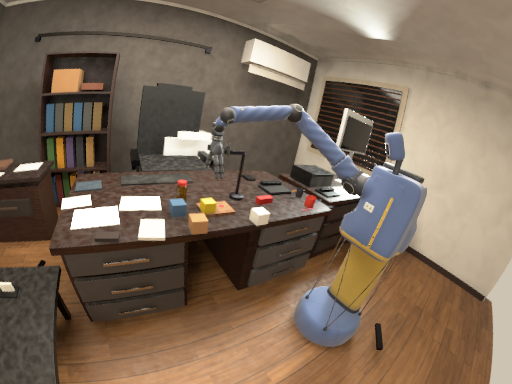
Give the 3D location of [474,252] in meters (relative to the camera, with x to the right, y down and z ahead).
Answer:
(3.202, 0.887, 1.873)

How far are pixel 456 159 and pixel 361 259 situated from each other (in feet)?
8.239

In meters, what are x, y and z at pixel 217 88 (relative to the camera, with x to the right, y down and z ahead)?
(-0.638, -1.714, 3.231)

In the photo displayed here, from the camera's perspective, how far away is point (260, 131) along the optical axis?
406.9cm

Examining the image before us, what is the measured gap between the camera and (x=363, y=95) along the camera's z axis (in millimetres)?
3286

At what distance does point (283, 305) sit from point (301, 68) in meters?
3.894

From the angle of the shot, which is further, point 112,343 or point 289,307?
point 289,307

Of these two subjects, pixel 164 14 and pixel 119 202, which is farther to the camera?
pixel 164 14

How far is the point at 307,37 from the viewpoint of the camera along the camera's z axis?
3001mm

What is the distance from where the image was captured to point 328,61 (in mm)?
3844

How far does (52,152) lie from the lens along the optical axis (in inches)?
68.54

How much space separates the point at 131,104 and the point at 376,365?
4081mm

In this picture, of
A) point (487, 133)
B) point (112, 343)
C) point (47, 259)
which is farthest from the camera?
point (487, 133)

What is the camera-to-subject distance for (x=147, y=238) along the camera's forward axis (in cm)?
95.7

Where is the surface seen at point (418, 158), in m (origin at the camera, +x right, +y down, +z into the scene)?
(2.548, -0.525, 2.663)

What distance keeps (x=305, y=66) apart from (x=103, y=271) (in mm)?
4316

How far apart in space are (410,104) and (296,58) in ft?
7.183

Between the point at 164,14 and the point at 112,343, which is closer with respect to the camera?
the point at 112,343

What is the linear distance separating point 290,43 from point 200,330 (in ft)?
15.283

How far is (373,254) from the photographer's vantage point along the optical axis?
1.044 m

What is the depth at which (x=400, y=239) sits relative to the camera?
37.60 inches

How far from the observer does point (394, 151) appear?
954 mm

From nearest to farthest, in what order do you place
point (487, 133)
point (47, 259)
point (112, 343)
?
point (112, 343), point (47, 259), point (487, 133)
